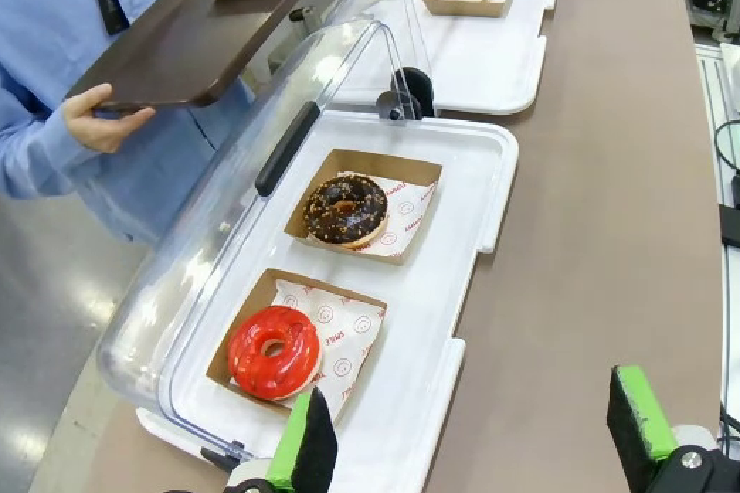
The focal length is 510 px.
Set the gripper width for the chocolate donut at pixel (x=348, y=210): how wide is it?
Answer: 3.5 in, roughly.
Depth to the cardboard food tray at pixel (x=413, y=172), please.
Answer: That's 23.0 in.
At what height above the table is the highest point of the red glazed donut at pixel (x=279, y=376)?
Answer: Its top is 1.7 in up.
